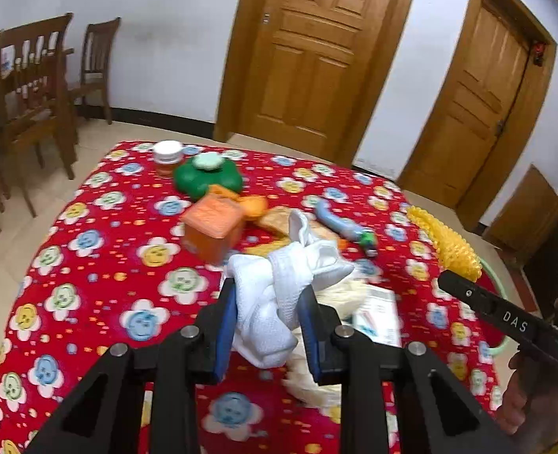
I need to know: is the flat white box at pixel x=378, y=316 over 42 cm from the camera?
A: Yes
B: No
B: No
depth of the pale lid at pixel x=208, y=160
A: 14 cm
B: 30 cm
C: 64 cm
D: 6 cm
B: 30 cm
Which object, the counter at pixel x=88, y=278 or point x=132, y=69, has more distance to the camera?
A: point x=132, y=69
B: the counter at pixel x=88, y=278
A: point x=132, y=69
